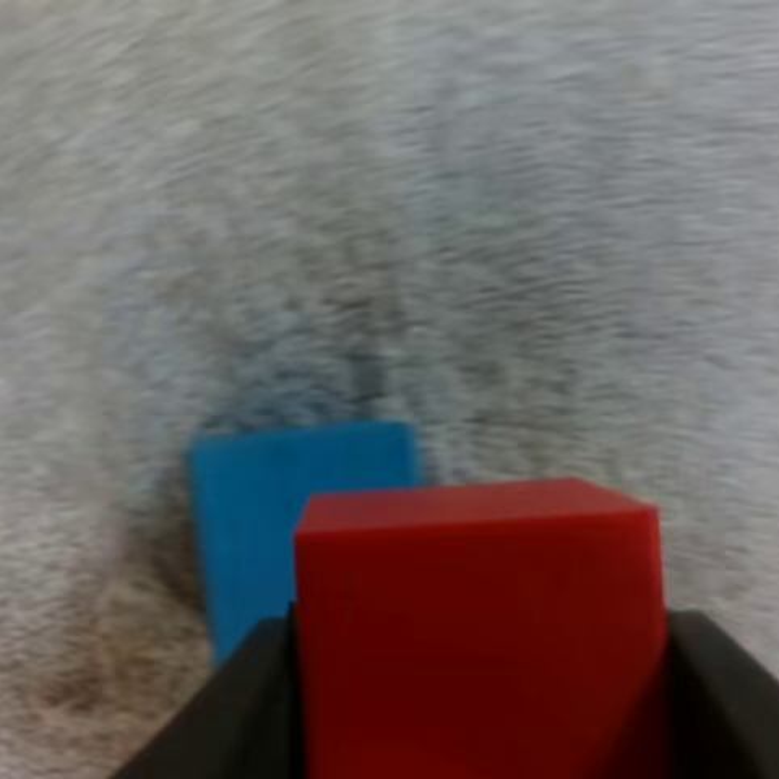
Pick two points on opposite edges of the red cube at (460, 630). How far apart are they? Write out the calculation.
Physical span ≈ 3.5 cm
Edges: (298, 632), (663, 628)
Span in the image = √((663 - 298)² + (632 - 628)²) = 365 px
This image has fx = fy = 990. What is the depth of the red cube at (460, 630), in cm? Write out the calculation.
Distance = focal length × physical span / span in the image = 990 × 3.5 / 365 = 9.5 cm
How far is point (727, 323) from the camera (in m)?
0.23
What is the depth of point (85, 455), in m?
0.19
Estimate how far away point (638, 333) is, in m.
0.23
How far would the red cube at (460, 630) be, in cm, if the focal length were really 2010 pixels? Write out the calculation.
Distance = focal length × physical span / span in the image = 2010 × 3.5 / 365 = 19.3 cm
